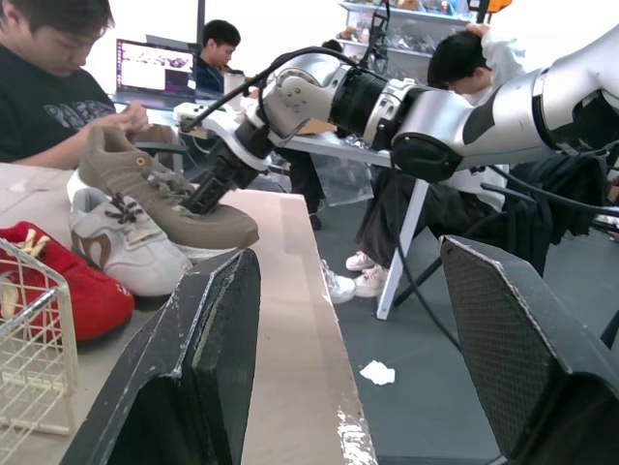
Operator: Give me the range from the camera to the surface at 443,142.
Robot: The distance between the lens and the surface at 443,142 is 33.2 centimetres.
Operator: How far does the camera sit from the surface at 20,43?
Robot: The surface at 20,43 has a depth from the camera of 83.6 centimetres.
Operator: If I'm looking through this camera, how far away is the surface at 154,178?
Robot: The estimated depth of the surface at 154,178 from the camera is 42.1 centimetres.
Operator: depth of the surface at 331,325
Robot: The surface at 331,325 lies at roughly 38.3 centimetres from the camera.
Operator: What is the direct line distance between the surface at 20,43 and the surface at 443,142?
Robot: The straight-line distance between the surface at 20,43 and the surface at 443,142 is 96.8 centimetres.
